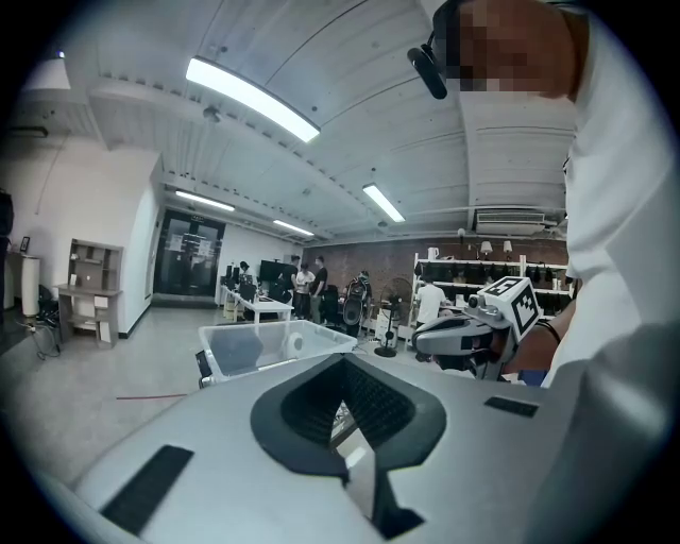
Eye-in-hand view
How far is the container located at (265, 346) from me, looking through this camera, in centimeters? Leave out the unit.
80.1

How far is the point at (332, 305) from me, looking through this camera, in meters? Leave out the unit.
3.880

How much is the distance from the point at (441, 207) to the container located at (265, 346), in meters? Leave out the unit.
3.670

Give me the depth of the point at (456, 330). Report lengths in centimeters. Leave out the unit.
17.6

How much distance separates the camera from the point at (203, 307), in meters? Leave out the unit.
3.937

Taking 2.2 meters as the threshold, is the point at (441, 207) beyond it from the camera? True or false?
true

